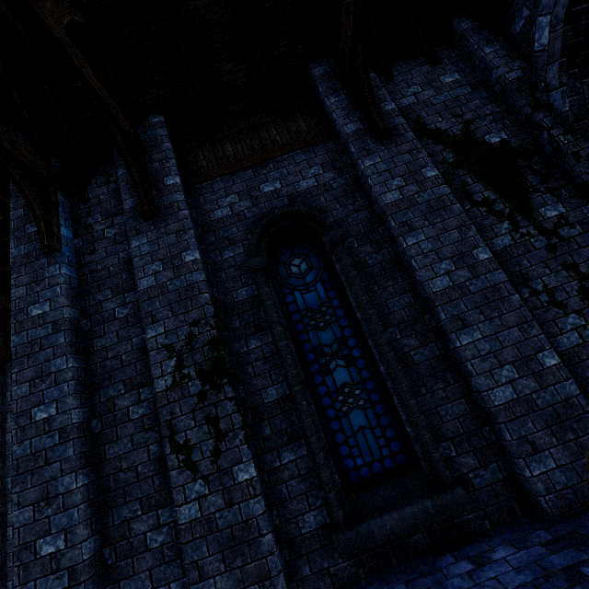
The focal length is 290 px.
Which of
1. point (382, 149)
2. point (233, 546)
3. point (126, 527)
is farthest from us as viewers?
point (382, 149)

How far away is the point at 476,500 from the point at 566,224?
4.03 m

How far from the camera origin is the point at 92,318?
452 centimetres

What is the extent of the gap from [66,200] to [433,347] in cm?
650

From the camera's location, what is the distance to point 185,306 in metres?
4.14

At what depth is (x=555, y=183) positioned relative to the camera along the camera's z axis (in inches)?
180

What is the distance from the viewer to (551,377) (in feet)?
11.3

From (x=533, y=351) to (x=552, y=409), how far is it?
666 millimetres

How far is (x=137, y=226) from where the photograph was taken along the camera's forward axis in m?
4.65

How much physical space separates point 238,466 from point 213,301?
2.15 meters

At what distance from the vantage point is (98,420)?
4031 mm

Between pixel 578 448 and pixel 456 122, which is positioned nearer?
pixel 578 448

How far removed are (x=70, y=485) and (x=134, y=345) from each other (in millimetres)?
1767

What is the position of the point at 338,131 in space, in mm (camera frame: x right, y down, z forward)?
(757, -2828, 5098)

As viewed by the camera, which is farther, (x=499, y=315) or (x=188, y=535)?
(x=499, y=315)

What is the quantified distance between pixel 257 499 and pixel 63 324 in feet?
11.7

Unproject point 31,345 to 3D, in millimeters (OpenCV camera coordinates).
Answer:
(-3708, 721, 4156)

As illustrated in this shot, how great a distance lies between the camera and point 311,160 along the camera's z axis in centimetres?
512

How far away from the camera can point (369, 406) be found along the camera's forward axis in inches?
165

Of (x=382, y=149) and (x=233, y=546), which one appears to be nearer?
(x=233, y=546)

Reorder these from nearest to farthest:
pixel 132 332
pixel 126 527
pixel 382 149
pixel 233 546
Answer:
1. pixel 233 546
2. pixel 126 527
3. pixel 132 332
4. pixel 382 149

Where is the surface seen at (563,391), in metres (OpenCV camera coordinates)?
(3.11, 1.12, 3.40)

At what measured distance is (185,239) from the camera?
4.50 m
